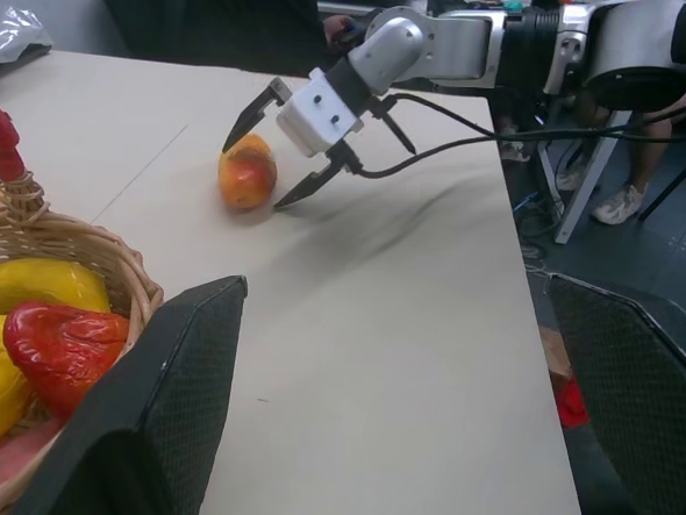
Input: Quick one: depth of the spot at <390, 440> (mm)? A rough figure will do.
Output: Approx. 279 mm.
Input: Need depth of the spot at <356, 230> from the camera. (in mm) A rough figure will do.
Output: Approx. 426 mm.
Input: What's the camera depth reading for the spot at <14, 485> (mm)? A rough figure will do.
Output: Approx. 161 mm.
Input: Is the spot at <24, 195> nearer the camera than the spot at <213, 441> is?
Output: No.
